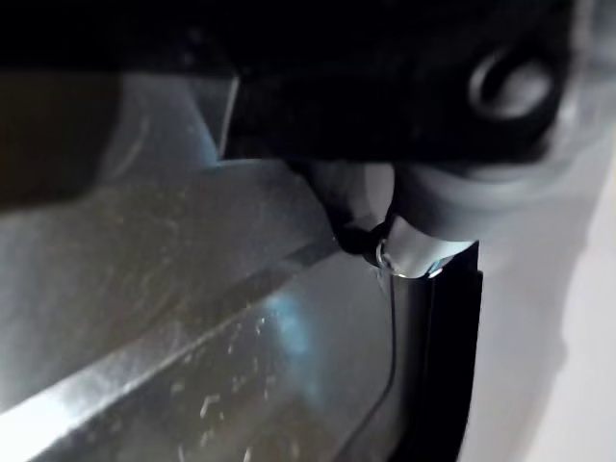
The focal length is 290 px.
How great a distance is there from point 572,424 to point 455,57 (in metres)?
0.715

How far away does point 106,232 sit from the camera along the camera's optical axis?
7.3 cm

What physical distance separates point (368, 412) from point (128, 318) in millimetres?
131

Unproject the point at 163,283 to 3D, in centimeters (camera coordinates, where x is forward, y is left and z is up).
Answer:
(8.2, 4.3, -1.2)

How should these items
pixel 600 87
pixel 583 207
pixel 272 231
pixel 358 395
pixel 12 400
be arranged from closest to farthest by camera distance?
1. pixel 600 87
2. pixel 12 400
3. pixel 272 231
4. pixel 358 395
5. pixel 583 207

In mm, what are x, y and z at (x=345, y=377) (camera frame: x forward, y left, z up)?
(141, -14, -67)

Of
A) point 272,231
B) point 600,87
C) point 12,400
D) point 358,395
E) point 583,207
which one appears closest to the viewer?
point 600,87

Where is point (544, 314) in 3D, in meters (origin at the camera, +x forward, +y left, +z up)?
(0.495, -0.388, -0.127)

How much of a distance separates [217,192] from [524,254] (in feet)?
1.828

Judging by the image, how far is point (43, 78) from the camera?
0.063 metres

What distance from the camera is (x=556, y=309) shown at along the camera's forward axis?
48.8 cm

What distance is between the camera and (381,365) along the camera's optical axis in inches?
6.16

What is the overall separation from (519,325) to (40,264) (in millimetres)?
627

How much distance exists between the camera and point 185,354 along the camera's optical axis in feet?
0.285

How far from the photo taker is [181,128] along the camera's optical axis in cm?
8.2

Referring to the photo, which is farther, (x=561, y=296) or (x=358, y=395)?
(x=561, y=296)

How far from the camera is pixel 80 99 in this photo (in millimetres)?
67

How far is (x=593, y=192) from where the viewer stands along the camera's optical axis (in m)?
0.449

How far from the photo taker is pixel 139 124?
7.6cm

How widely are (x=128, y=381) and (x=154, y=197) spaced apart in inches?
1.96

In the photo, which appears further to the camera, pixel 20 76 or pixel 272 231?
pixel 272 231

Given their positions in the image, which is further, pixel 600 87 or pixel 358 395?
pixel 358 395
